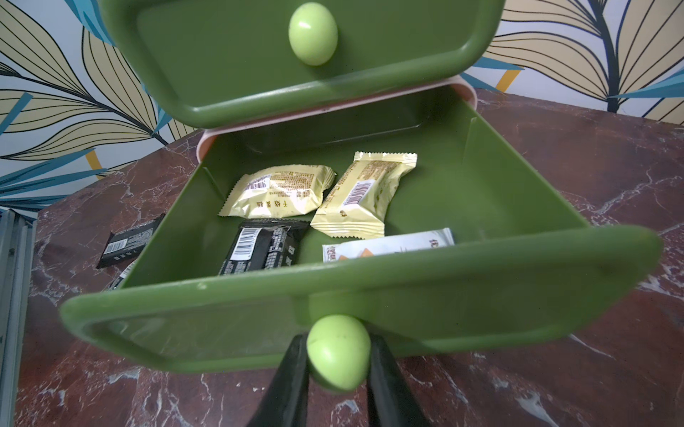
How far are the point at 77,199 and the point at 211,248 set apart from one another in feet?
1.511

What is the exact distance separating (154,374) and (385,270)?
0.251m

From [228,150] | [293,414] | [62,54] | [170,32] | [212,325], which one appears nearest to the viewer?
[293,414]

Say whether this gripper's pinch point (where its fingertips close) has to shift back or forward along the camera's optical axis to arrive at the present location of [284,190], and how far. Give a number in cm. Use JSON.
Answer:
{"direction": "forward", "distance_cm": 8.5}

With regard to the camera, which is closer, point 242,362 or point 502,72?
point 242,362

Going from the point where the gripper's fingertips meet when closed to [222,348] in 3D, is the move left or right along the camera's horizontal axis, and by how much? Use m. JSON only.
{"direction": "left", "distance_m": 0.050}

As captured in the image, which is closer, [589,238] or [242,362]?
[589,238]

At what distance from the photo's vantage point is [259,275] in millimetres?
79

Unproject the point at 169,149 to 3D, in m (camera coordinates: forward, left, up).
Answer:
(0.494, 0.344, 0.117)

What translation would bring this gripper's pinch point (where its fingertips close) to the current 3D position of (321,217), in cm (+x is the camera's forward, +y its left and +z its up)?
(7.2, 1.1, 4.6)

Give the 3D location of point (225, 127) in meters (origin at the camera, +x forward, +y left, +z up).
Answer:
(0.166, 0.076, 0.054)

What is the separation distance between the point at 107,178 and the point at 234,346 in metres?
0.540

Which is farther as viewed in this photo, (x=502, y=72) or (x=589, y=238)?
(x=502, y=72)

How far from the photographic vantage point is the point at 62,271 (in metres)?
0.314

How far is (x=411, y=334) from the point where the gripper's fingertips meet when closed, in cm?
3.3

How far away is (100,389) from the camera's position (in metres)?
0.211

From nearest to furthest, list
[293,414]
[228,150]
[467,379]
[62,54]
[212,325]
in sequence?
1. [293,414]
2. [212,325]
3. [467,379]
4. [228,150]
5. [62,54]

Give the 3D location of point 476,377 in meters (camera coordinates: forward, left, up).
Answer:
(0.173, -0.101, -0.113)

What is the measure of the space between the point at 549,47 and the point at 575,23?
0.033 meters

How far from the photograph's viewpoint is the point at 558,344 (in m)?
0.178

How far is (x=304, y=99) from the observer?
0.149 metres

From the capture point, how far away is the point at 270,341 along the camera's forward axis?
0.102m

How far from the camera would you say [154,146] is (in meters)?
0.549

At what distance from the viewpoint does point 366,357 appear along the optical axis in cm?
8.1

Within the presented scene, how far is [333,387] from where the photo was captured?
77 millimetres

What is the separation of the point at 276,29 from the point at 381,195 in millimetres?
111

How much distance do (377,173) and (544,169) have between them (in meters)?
0.253
